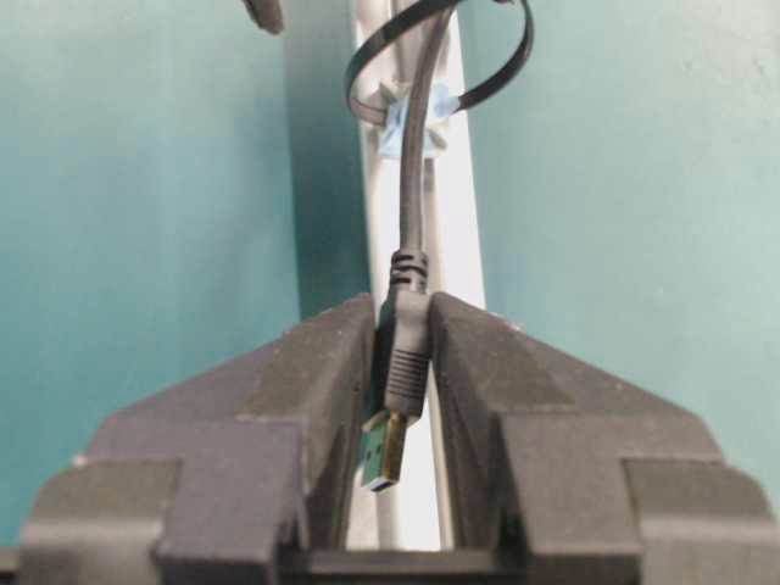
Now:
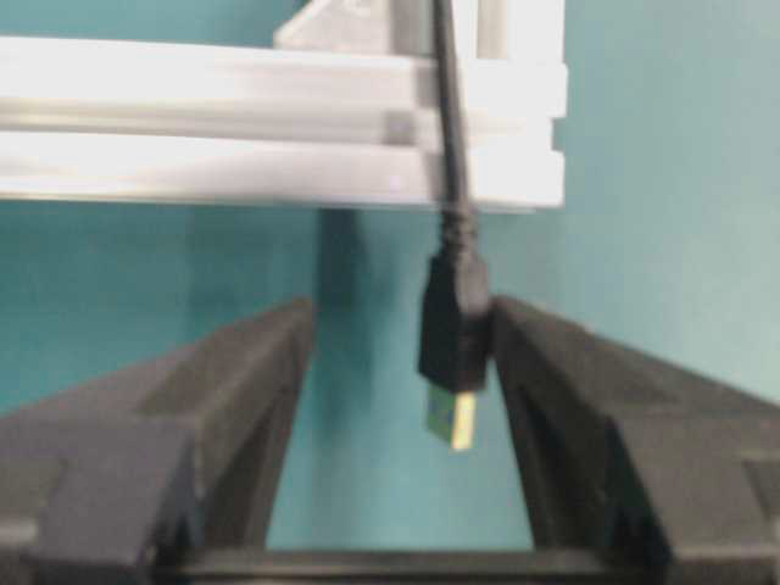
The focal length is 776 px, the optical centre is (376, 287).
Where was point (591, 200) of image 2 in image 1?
out of view
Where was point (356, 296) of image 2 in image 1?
out of view
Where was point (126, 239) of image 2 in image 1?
out of view
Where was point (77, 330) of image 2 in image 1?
out of view
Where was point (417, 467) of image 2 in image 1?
out of view
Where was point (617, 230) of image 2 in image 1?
out of view
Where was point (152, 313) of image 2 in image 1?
out of view
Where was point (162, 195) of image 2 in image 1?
out of view
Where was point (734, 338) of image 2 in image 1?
out of view
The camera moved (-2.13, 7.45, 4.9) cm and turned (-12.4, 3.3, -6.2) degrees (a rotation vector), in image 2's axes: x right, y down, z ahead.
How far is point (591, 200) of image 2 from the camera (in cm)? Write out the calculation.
In image 1: out of view, so can't triangulate
Estimated depth ≈ 19.1 cm
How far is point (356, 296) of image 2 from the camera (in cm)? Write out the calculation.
In image 1: out of view, so can't triangulate
Estimated depth ≈ 18.5 cm
